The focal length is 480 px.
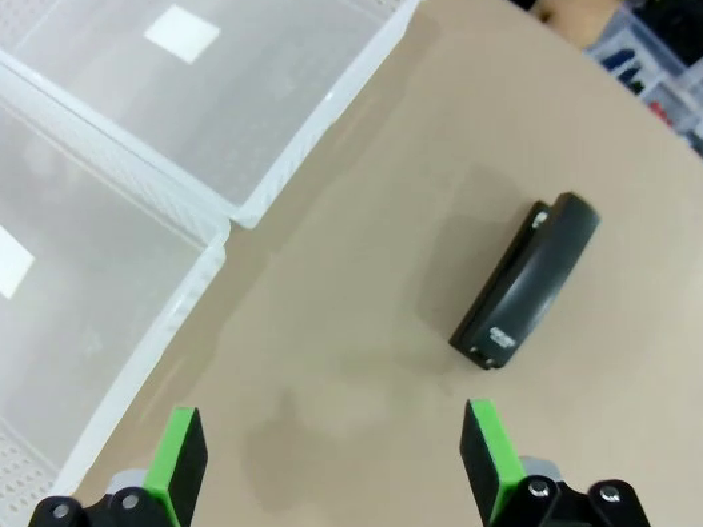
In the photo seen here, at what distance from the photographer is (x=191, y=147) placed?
30.4 cm

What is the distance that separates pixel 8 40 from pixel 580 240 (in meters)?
0.444

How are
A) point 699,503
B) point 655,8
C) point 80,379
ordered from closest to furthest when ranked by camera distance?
point 80,379 → point 699,503 → point 655,8

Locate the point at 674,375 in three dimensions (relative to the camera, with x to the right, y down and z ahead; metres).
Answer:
(0.260, 0.087, 0.321)

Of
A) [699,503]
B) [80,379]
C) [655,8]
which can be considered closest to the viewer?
[80,379]

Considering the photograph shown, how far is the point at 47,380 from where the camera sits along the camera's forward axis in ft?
0.878

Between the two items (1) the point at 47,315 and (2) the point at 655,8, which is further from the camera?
(2) the point at 655,8

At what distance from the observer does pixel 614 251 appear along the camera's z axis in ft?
1.080

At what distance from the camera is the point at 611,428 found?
0.308m

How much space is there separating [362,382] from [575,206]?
170mm

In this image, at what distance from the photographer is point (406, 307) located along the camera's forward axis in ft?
0.999

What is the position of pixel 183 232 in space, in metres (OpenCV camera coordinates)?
(-0.106, -0.020, 0.293)

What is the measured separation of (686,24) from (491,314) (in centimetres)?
177.7

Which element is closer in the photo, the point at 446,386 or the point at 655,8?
the point at 446,386

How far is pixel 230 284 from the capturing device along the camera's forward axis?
11.59 inches

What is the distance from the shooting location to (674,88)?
4.587 feet

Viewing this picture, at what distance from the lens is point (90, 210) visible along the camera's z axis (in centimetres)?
28.9

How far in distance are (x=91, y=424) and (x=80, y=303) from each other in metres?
0.103

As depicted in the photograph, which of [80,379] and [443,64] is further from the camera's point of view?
[443,64]

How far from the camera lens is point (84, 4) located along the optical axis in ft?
1.022

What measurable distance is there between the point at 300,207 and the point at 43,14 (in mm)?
278

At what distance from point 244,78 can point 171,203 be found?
0.114 meters

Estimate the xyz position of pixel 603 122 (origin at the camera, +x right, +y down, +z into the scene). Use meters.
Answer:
(0.205, -0.115, 0.346)
